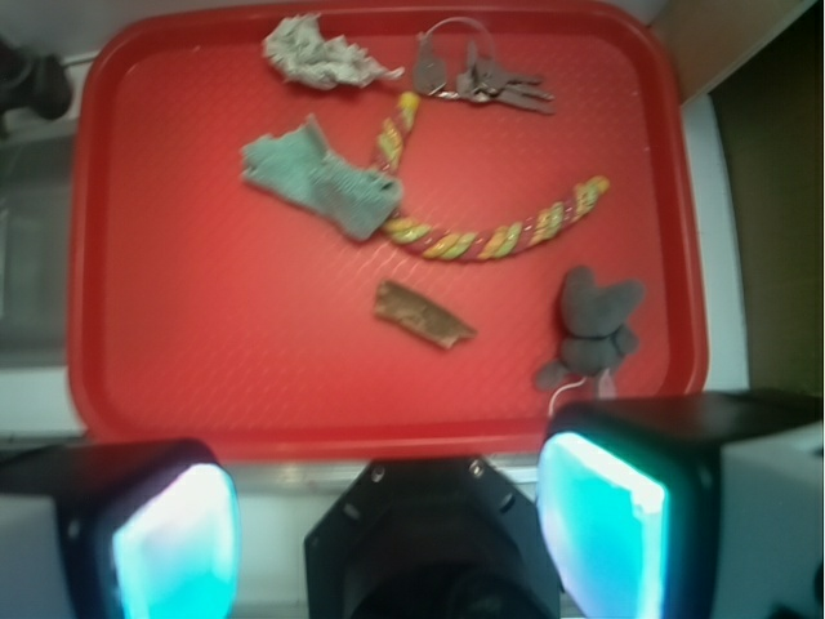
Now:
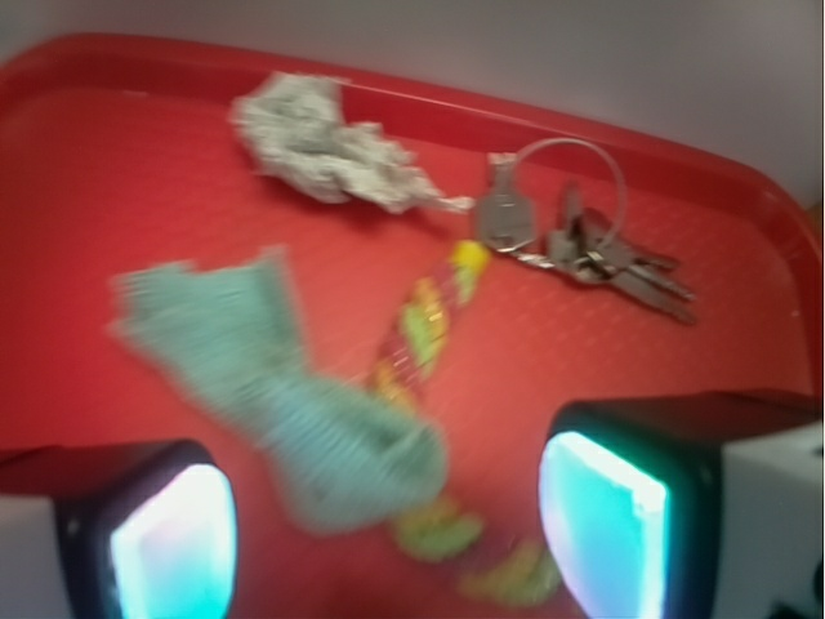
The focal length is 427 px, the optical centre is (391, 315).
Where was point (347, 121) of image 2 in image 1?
[325, 39]
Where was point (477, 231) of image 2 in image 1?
[414, 85]
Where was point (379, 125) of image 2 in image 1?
[343, 36]
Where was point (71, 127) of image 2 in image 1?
[171, 79]
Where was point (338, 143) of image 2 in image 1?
[323, 54]
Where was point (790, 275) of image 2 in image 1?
[632, 68]
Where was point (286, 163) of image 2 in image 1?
[300, 72]
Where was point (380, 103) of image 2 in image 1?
[343, 20]
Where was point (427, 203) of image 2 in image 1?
[380, 76]
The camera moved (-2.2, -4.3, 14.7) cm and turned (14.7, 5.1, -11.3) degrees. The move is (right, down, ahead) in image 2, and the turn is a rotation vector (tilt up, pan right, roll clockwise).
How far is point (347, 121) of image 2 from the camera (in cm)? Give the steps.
In image 1: (325, 39)
Lens distortion: too large to triangulate
Depth ≈ 17.6 cm
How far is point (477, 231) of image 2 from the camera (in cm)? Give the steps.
In image 1: (414, 85)
Lens distortion: small
Without the rotation = (414, 85) rotated by (-14.7, -5.1, 11.3) degrees = (406, 216)
Parallax in x = 406 - 477 = -71 px
Pixels from centre = 406 - 391 = 15 px
Depth = (focal length · move right - pixels from centre · move ahead) / parallax = (427 · (-2.2) - 15 · 14.7) / (-71) = (-939.4 - 220.5) / (-71) = -1159.9 / (-71) = 16.3 cm
